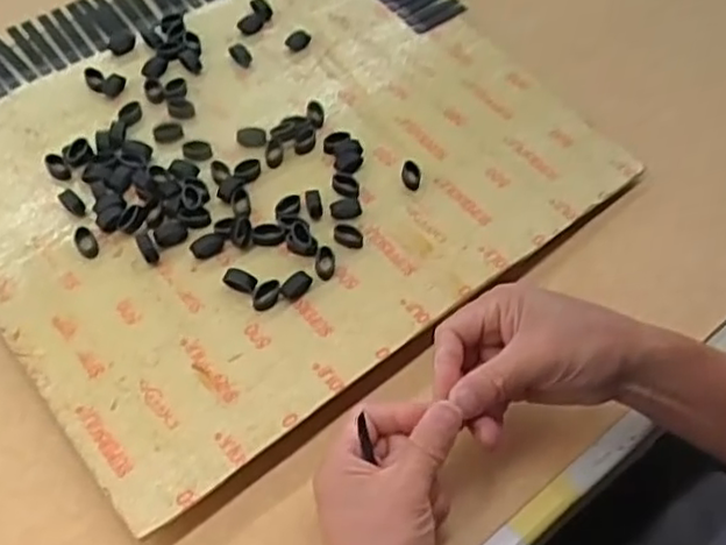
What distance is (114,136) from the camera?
572 mm

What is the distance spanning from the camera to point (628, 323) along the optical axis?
1.418 ft

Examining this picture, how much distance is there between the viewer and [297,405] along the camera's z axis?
1.514 ft

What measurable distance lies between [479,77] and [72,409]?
413mm

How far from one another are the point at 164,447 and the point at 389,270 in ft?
0.604

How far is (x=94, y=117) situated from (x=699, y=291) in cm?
46.2

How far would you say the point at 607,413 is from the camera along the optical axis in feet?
1.582

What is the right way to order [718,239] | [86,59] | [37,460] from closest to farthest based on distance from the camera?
[37,460] → [718,239] → [86,59]

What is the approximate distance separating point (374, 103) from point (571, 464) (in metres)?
0.316

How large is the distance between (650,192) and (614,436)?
8.17 inches

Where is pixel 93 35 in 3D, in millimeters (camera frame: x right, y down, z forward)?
(-224, -197, 641)

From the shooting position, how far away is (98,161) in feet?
1.841

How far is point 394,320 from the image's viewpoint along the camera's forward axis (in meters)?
0.499

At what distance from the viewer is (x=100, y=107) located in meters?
0.600

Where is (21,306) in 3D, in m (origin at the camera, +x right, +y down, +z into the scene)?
(-0.221, 0.022, 0.498)

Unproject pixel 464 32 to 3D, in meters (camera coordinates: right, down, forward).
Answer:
(0.089, -0.211, 0.676)

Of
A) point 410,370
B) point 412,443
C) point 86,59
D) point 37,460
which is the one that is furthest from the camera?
point 86,59

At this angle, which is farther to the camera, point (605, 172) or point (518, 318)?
point (605, 172)

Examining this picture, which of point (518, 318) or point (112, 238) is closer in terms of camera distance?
point (518, 318)

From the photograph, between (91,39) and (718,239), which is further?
(91,39)

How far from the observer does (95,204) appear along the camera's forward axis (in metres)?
0.533

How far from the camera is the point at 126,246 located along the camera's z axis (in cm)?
52.2

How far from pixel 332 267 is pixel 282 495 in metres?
0.151
